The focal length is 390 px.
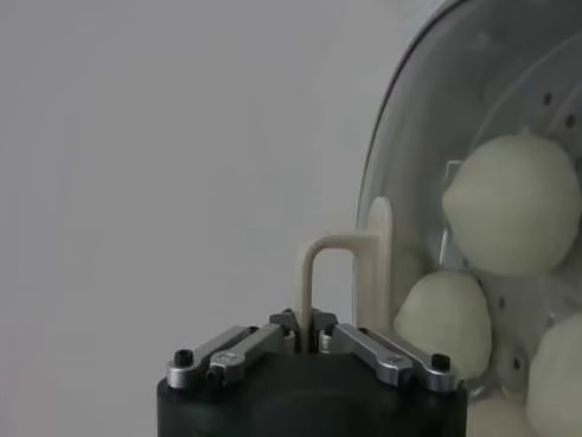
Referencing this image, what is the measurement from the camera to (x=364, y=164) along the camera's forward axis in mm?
476

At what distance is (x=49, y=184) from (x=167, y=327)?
0.22 metres

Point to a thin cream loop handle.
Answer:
[305,274]

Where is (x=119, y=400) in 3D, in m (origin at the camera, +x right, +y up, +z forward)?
(-0.210, -0.221, 0.468)

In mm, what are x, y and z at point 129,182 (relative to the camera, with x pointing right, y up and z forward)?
(-196, 44, 471)

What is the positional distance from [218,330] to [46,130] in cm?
32.0

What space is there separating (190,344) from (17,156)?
310mm

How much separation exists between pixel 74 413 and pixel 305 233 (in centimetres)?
35.6

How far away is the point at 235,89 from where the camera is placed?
1.555 ft

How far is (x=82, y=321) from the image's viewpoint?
18.39 inches

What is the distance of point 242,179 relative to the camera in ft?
1.57

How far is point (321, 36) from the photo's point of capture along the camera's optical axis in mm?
474

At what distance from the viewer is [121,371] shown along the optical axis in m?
0.47

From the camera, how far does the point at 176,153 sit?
474mm

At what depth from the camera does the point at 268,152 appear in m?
0.48
